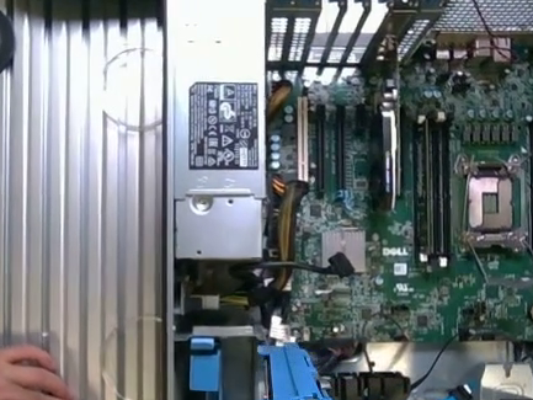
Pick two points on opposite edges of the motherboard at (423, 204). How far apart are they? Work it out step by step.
Physical span ≈ 29.4 cm
Endpoints: (416, 61), (430, 342)
Span in pixels = √((430 − 416)² + (342 − 61)²) = 281 px
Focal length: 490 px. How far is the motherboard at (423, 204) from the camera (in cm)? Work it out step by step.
Depth = focal length × physical span ÷ span in pixels = 490 × 29.4 ÷ 281 = 51.3 cm
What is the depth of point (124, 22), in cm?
52.7
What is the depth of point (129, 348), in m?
0.520
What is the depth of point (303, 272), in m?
0.500
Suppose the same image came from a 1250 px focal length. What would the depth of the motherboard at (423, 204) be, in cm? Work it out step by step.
Depth = focal length × physical span ÷ span in pixels = 1250 × 29.4 ÷ 281 = 130.8 cm
